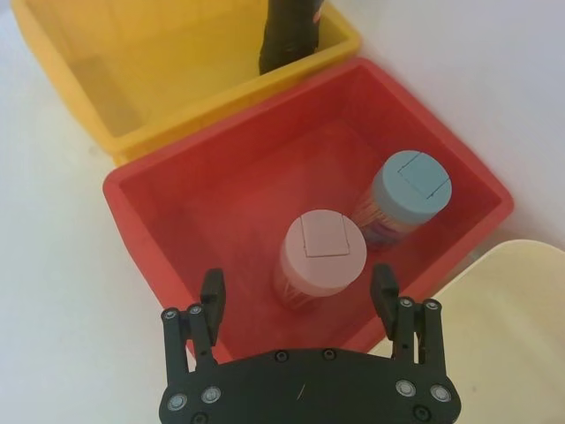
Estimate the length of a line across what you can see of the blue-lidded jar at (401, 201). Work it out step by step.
Physical size ≈ 4.6 cm
Edge pixels: (380, 170), (418, 225)
Size in pixels = √((418 - 380)² + (225 - 170)²) = 67 px
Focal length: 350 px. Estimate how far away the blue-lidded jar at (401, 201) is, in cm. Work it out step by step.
Depth = focal length × physical size / size in pixels = 350 × 4.6 / 67 = 24.0 cm
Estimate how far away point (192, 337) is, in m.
0.138
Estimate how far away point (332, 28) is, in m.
0.314
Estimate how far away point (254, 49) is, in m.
0.377
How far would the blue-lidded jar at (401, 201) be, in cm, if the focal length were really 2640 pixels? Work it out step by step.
Depth = focal length × physical size / size in pixels = 2640 × 4.6 / 67 = 181.3 cm
